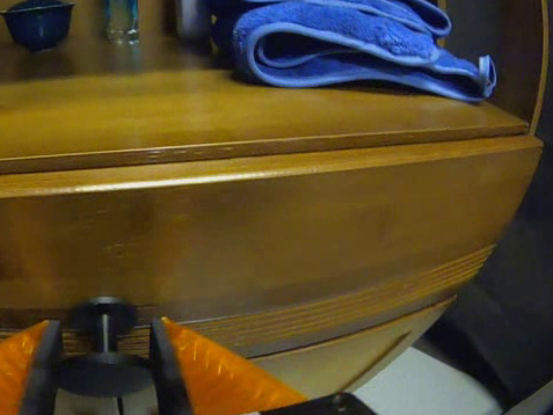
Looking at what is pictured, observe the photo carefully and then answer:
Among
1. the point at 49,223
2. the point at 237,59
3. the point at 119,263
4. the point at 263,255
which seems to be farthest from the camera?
the point at 237,59

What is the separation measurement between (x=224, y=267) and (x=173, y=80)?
0.123 metres

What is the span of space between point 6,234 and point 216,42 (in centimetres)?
24.2

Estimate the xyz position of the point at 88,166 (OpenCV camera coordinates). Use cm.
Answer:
(-5.9, -1.5, 10.9)

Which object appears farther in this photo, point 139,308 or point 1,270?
point 139,308

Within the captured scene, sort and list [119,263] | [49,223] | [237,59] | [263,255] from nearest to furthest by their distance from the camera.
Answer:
[49,223] < [119,263] < [263,255] < [237,59]

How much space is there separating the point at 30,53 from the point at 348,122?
0.923ft

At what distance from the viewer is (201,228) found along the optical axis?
126mm

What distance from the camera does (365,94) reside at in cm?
20.9

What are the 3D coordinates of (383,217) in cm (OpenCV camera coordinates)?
(4.7, 0.6, 16.1)

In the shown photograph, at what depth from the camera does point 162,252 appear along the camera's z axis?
4.96 inches

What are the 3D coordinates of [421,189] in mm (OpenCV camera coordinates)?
(67, -7, 161)

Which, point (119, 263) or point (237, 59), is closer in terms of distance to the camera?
point (119, 263)

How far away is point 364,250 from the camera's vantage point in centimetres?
17.0

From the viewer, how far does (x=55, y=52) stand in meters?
0.257

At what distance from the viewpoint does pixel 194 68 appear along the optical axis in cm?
22.4

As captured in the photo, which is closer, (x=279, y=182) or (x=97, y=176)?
(x=97, y=176)

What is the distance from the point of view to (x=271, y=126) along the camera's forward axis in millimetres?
145

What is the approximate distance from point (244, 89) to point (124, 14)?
0.213 m

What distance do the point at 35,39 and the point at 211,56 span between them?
162 mm

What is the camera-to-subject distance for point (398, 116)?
7.14 inches

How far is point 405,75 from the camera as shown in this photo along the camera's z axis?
213 millimetres

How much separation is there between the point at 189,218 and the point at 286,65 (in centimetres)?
12.6
